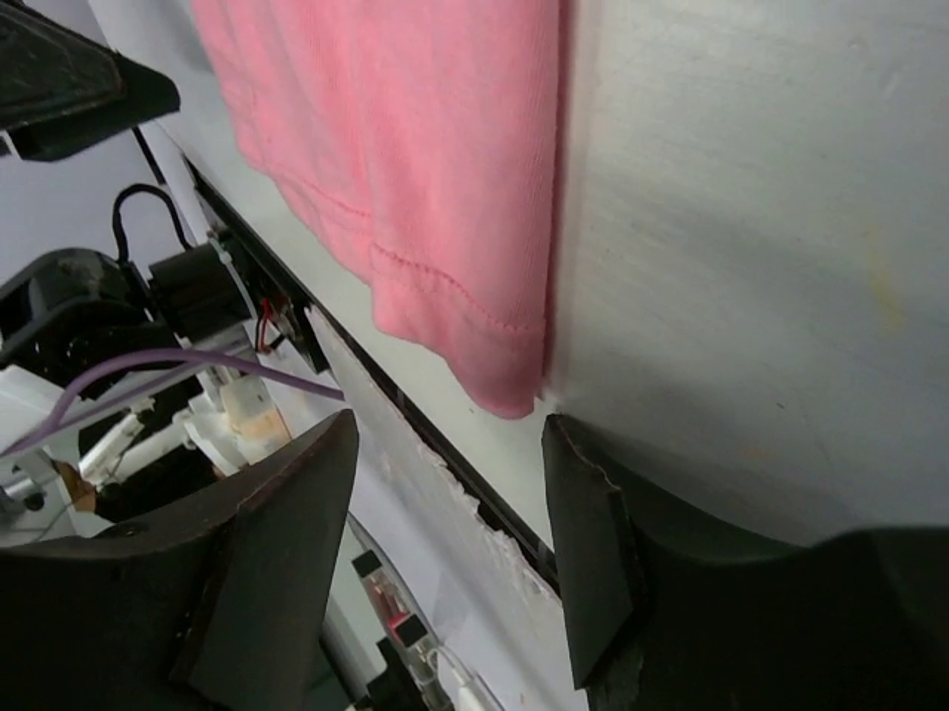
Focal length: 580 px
> Left or right: which way must the jaws travel to line up with the pink cloth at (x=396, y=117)?
Aligning the TCP with the pink cloth requires a shift to the left.
> How far must the jaws travel forward to reach the level of the pink cloth? I need it in mm.
In the pointing direction, the distance still to close between the jaws and the pink cloth is 40 mm.
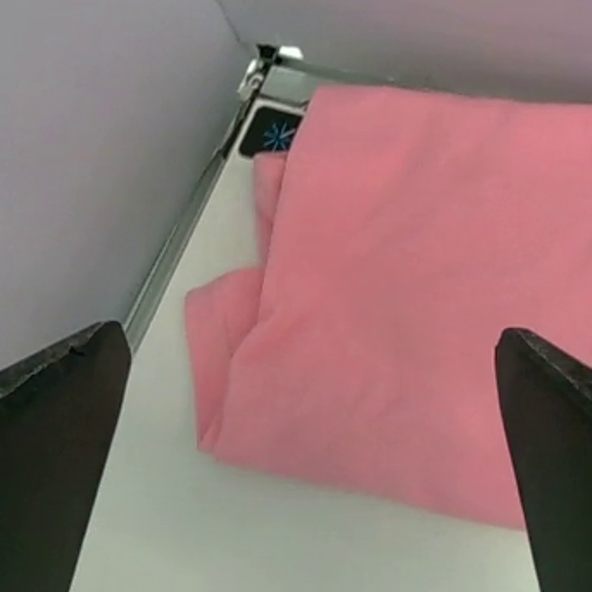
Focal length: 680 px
> Left or right: which way must the jaws travel to line up with the pink cloth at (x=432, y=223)?
Aligning the TCP with the pink cloth requires a shift to the right.
> How far must the jaws travel forward to reach the level of the pink cloth? I need it in mm.
In the pointing direction, the distance still to close between the jaws and the pink cloth is 147 mm.
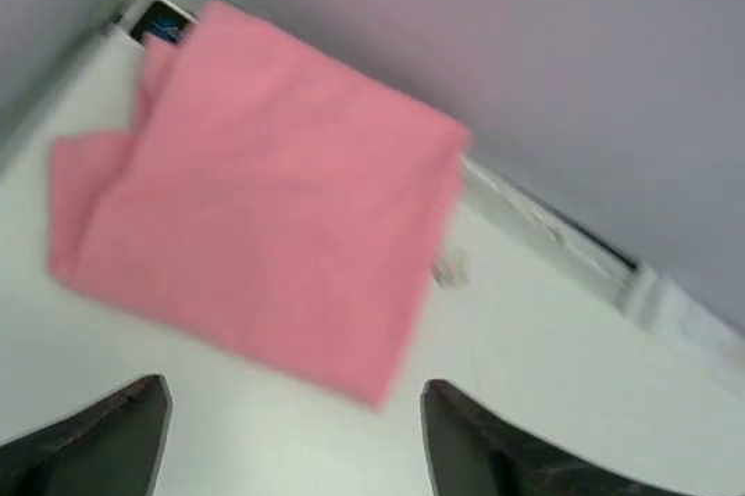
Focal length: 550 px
> Left or right: which way must the jaws travel to line up with the pink cloth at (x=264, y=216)?
Aligning the TCP with the pink cloth requires a shift to the left.
> How far must the jaws travel forward to reach the level of the pink cloth? I need it in mm.
In the pointing direction, the distance still to close between the jaws and the pink cloth is 184 mm.
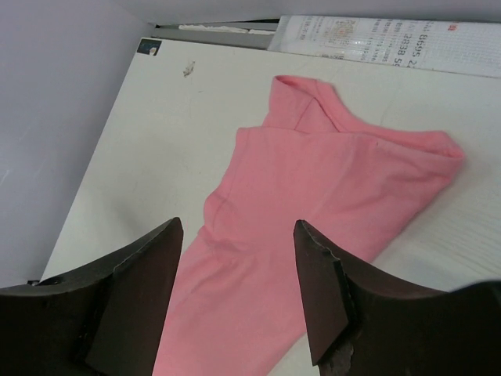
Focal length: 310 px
> Left or right: which way must the jaws travel to line up with the pink cloth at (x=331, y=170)?
Aligning the TCP with the pink cloth requires a shift to the right.
> How far must the jaws travel forward to reach the level of the pink cloth? I need it in mm.
In the pointing direction, the distance still to close between the jaws and the pink cloth is 133 mm.
